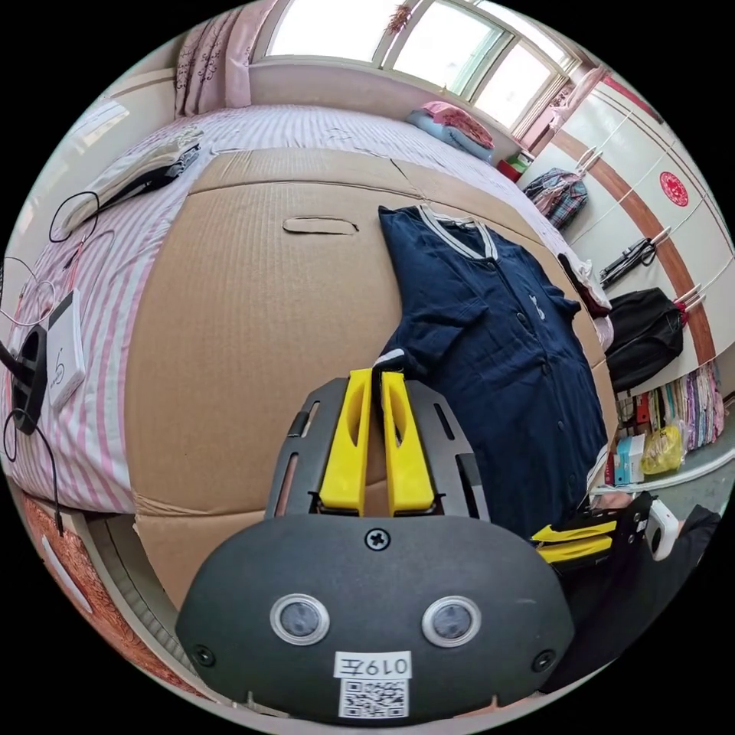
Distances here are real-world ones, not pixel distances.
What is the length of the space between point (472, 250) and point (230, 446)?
0.623m

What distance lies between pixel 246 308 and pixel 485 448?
0.405 meters

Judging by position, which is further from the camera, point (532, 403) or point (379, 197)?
point (379, 197)

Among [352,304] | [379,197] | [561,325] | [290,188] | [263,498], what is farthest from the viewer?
[561,325]

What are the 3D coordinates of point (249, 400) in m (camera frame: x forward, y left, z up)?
(0.232, 0.146, -0.033)

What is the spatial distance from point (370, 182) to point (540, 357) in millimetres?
650

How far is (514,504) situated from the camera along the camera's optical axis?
0.904ft

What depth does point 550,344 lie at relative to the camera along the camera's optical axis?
45.3 cm

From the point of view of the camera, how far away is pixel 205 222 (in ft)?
0.966

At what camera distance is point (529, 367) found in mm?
375

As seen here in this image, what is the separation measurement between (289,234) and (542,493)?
0.690 m

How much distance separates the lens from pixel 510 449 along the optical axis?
0.992 feet

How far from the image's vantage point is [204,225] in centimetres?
29.2

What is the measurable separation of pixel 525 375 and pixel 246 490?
49.5cm

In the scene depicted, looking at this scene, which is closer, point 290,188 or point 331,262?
point 331,262

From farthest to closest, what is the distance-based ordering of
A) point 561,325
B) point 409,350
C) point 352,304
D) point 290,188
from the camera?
point 561,325 > point 290,188 > point 352,304 > point 409,350

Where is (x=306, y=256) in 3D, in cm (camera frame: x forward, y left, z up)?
(32.9, 11.2, 19.9)

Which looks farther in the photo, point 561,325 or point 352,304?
point 561,325

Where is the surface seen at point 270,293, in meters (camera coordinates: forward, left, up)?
(0.286, 0.149, 0.116)

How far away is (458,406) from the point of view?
30.5cm

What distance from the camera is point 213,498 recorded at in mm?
181

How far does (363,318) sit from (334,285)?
0.239 ft

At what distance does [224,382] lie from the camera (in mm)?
229
